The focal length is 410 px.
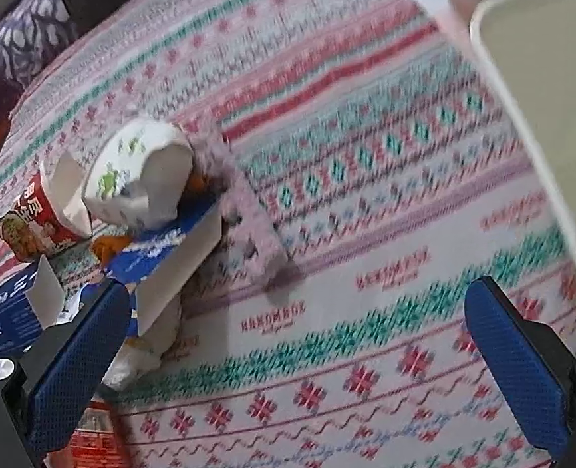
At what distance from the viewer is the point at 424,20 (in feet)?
0.805

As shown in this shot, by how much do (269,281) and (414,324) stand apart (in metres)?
0.087

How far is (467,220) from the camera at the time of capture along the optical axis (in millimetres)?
195

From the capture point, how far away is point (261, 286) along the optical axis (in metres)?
0.238

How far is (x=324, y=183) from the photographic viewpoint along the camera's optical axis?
241 mm

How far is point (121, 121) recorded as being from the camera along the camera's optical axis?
364 millimetres

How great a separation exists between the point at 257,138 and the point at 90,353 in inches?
8.37

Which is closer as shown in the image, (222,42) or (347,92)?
(347,92)

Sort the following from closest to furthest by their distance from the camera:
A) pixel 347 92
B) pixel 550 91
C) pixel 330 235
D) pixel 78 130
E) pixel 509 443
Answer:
pixel 509 443
pixel 330 235
pixel 347 92
pixel 550 91
pixel 78 130

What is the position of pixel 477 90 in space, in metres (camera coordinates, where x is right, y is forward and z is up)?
(0.112, 0.211, 0.081)

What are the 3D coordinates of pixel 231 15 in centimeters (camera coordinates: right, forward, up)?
(-5.4, 34.0, 20.0)

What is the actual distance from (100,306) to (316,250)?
14.7 centimetres

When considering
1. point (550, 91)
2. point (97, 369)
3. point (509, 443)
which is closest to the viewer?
point (97, 369)

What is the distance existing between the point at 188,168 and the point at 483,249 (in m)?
0.182

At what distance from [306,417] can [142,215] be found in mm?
153

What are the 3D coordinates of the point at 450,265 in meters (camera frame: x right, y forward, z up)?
(0.080, 0.192, -0.018)

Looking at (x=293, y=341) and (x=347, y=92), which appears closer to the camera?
(x=293, y=341)

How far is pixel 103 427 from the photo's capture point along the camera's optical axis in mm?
223

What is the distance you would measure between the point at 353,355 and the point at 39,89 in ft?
1.920

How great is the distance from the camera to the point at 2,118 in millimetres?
628

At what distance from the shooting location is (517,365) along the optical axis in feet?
0.267

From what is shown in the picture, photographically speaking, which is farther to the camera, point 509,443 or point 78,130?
point 78,130

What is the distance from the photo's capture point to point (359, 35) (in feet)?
0.880
